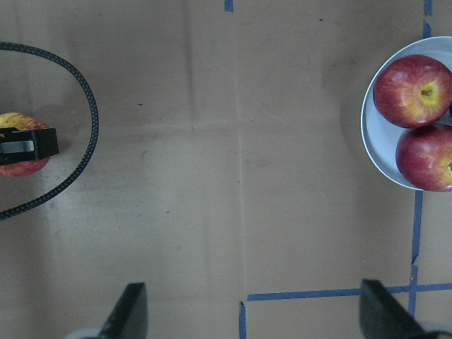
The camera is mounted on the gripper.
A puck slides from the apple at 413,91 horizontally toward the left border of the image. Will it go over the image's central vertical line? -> yes
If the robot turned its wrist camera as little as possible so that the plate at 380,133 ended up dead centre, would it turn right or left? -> right
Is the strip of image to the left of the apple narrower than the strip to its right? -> no
